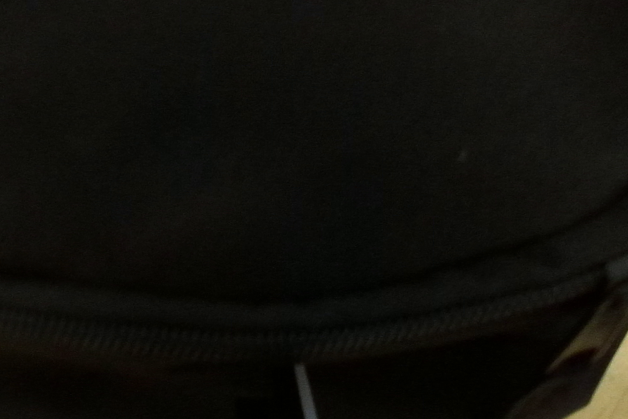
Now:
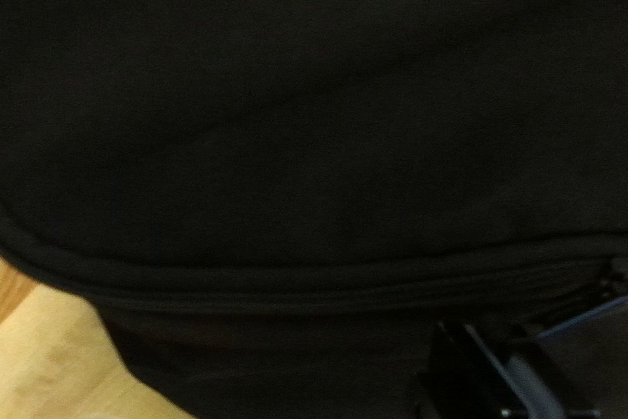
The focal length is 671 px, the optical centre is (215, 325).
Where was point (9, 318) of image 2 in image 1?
out of view
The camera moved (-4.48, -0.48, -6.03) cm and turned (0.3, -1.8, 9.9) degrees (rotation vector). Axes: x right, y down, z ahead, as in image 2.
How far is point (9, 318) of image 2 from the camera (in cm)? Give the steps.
In image 1: out of view, so can't triangulate
Depth by eye: about 30.4 cm
